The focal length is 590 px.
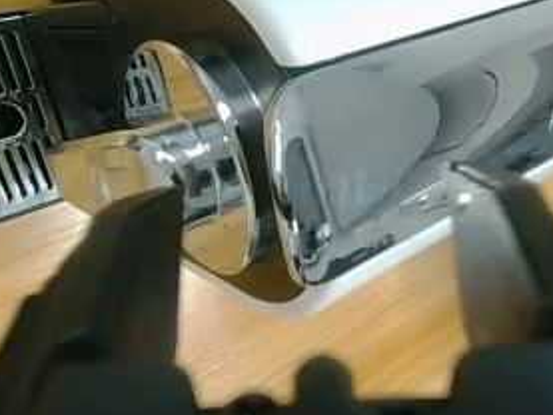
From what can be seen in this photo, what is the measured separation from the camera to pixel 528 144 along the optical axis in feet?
0.616

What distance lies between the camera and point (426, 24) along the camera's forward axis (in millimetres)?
151

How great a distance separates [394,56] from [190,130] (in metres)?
0.053

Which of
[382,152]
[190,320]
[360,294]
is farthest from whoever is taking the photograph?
[360,294]

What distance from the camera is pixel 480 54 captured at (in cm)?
16.4

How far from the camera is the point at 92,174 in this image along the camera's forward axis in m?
0.165

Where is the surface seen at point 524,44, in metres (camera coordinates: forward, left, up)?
(0.174, -0.073, 0.048)

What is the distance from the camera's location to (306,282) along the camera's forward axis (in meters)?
0.151

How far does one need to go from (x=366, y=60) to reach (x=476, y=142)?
0.168 feet

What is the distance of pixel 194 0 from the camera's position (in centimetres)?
14.8

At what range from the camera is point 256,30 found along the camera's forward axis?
0.133 metres

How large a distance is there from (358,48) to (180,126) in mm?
47

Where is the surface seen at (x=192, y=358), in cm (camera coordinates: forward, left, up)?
(38.8, 5.5, -9.9)

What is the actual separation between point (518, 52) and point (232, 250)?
101 millimetres

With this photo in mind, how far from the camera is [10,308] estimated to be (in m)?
0.309

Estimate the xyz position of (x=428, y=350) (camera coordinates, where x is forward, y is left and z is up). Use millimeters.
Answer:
(555, -145, -136)

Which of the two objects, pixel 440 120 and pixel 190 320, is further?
pixel 190 320

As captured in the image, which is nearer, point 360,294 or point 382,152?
point 382,152

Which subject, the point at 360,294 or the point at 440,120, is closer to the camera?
the point at 440,120

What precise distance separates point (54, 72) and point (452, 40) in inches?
7.08

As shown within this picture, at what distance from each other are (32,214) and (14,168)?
0.134 ft

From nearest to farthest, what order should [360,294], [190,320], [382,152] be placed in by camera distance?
[382,152] < [190,320] < [360,294]

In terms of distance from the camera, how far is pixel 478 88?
0.167m
